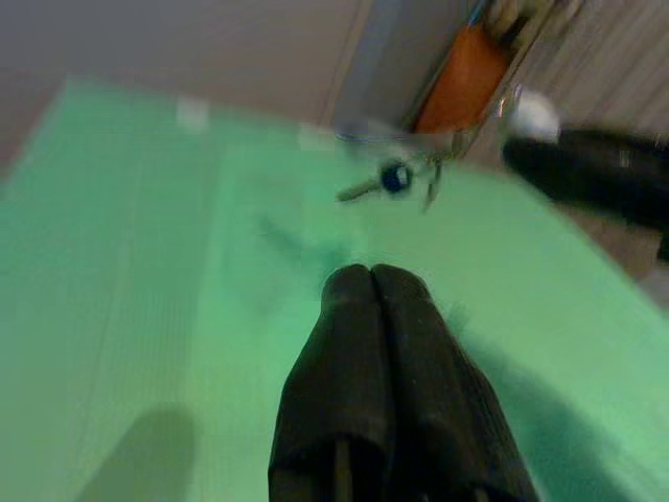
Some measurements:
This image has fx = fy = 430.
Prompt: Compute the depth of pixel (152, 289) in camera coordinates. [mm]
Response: 269 millimeters

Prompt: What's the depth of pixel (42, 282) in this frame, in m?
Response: 0.246 meters

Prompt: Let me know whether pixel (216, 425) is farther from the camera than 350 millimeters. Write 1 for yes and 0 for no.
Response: 0

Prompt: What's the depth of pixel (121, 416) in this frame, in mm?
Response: 201 millimeters

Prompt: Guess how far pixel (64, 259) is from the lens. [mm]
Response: 265 millimeters

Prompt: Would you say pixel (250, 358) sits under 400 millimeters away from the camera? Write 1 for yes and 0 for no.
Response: 1

